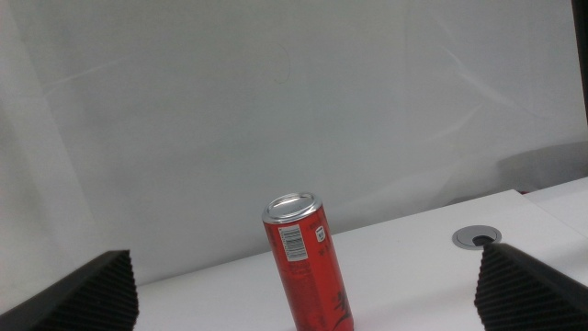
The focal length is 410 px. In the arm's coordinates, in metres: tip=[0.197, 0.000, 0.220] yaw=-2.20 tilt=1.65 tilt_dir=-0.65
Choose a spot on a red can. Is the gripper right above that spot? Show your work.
Red can: at (308, 262)
Going straight down, the gripper lands: below the image
Gap right in the image ≈ -0.020 m
Gap up in the image ≈ 0.206 m
Image right, in the arm's axes = (cos(yaw), sin(yaw)) = (cos(-2.20), sin(-2.20)) = (-0.589, -0.808)
Image up, in the arm's axes = (-sin(yaw), cos(yaw)) = (0.808, -0.589)
Move = gap right × image right + gap up × image up = -0.020 × (-0.589, -0.808) + 0.206 × (0.808, -0.589) = (0.178, -0.105) m
Target = tip + move = (0.197, 0.000) + (0.178, -0.105) = (0.375, -0.105) m
Distance to move = √(0.178² + (-0.105)²) = 0.207 m
Lined up (within 0.02 m)? 0.207 ≥ 0.02, so no
